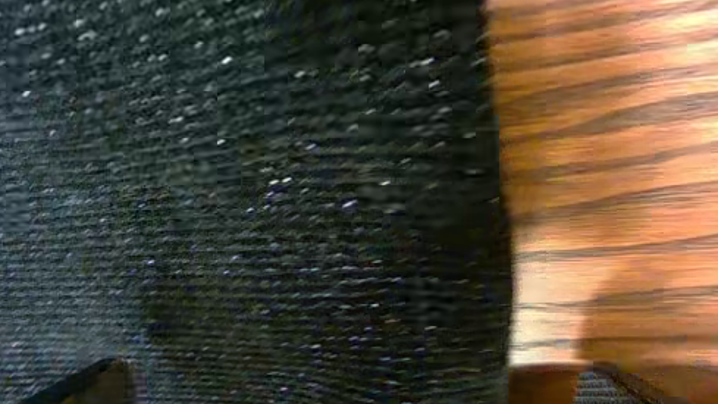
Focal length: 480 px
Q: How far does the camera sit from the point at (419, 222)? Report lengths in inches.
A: 3.8 in
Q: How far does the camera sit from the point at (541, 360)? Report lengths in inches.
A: 4.1 in
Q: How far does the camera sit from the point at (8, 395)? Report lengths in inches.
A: 5.6 in
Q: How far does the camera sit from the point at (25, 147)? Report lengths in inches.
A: 4.3 in
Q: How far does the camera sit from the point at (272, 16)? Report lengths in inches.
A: 3.5 in
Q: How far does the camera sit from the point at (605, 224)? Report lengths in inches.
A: 3.7 in
